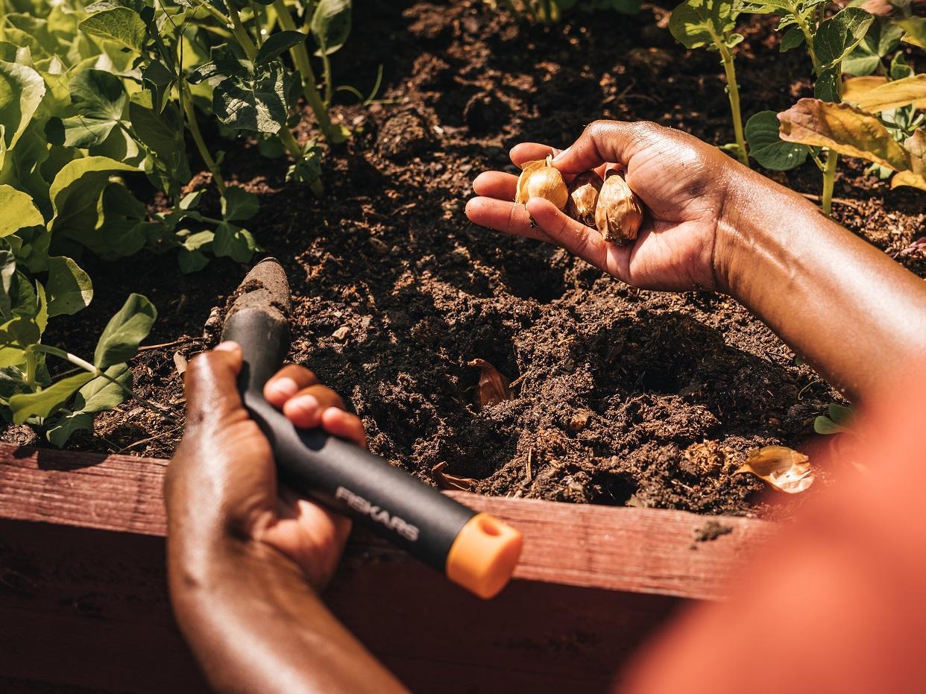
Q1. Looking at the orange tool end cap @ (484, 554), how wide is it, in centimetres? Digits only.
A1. 3.3

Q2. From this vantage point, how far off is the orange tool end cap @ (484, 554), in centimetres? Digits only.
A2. 52.2

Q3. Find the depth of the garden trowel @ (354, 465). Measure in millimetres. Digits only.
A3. 551

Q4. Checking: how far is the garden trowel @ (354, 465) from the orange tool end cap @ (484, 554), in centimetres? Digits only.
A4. 7.6

